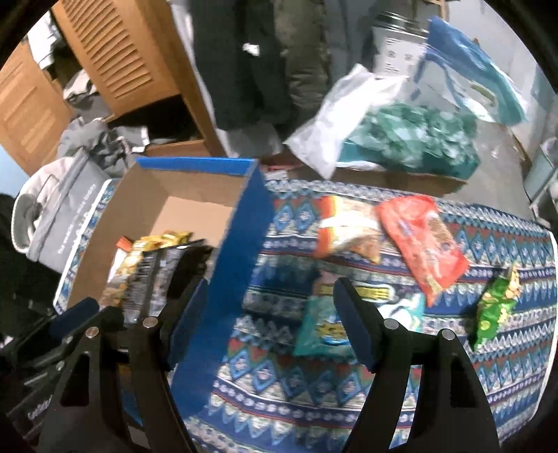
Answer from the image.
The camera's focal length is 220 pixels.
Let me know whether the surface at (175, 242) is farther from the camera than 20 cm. Yes
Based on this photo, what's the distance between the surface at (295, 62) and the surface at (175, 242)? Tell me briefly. Looks like 38.0 cm.
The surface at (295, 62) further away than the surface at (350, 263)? Yes
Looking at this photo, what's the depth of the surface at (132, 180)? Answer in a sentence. The depth is 29.6 cm.
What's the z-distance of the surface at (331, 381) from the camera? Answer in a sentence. The surface at (331, 381) sits about 18.8 cm away.
